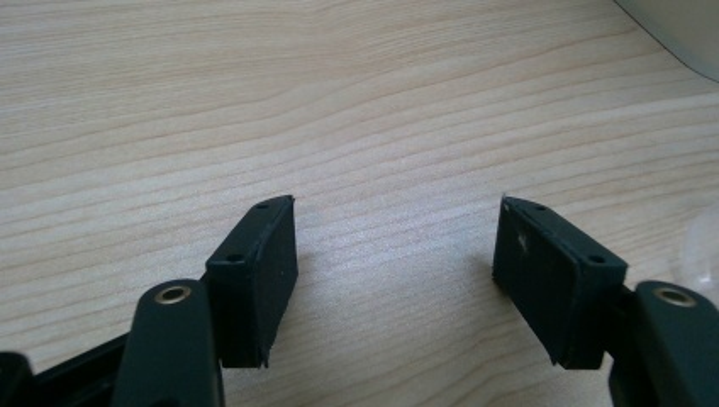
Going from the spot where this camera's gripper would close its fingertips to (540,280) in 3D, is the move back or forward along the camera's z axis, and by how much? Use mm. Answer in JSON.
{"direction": "back", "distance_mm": 38}

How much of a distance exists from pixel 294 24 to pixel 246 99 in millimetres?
49

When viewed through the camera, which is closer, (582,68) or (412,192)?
(412,192)

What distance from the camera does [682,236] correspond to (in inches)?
4.45

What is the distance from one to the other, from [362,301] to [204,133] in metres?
0.08

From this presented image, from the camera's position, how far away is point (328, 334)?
0.10 metres

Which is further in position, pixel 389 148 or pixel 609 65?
pixel 609 65

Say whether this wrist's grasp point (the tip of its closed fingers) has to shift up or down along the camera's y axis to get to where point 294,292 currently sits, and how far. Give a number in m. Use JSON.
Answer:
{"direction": "down", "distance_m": 0.018}

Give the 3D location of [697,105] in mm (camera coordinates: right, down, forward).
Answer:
(130, -38, 141)

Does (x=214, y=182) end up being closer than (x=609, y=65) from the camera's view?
Yes

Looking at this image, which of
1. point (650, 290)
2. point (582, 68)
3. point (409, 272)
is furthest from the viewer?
point (582, 68)

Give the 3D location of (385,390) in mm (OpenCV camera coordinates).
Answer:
(7, 47, 92)

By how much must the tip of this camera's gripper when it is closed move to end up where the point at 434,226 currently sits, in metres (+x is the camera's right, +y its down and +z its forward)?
(0.014, 0.000, 0.002)

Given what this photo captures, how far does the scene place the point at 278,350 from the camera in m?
0.10

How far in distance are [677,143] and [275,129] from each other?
14.5 centimetres

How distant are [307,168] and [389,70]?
0.189 feet

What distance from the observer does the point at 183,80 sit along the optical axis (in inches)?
5.82

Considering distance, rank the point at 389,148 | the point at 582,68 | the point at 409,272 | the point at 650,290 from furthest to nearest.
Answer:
1. the point at 582,68
2. the point at 389,148
3. the point at 409,272
4. the point at 650,290

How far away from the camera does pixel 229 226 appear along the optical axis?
0.12 metres

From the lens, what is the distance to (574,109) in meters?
0.14

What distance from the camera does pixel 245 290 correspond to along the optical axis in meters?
0.07

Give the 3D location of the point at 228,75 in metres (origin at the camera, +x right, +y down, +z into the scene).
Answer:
(-0.054, -0.052, 0.149)

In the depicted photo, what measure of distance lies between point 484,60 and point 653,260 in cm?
9.6

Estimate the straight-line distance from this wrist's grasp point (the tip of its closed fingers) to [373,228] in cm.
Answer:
0.5

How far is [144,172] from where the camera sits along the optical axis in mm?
125

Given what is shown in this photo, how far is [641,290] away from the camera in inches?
2.49

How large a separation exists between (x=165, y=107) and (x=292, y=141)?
0.05m
